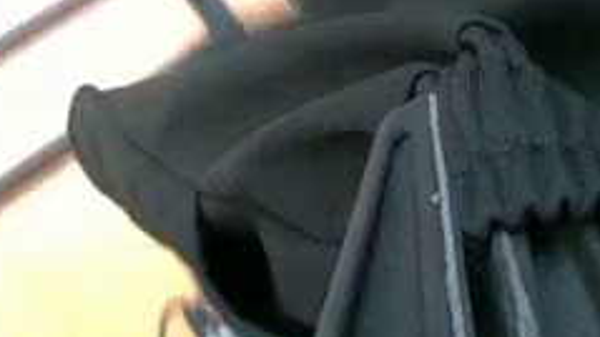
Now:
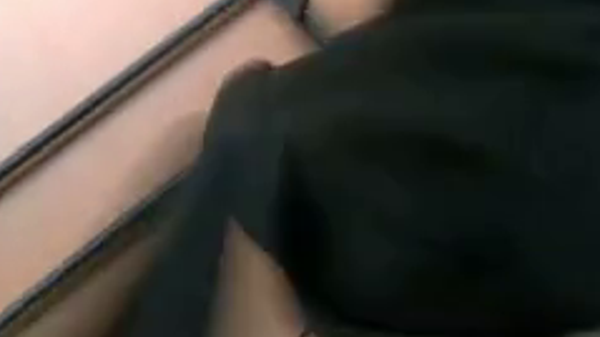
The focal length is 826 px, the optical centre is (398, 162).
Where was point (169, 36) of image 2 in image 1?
out of view
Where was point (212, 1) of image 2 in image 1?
out of view
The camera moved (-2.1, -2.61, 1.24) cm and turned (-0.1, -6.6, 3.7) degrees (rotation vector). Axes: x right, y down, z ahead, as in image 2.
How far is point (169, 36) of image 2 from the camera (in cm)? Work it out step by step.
Match in image 1: out of view, so can't triangulate
Depth by eye ≈ 126.0 cm
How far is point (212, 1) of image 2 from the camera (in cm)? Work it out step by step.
Match in image 1: out of view, so can't triangulate
Depth by eye ≈ 128.3 cm
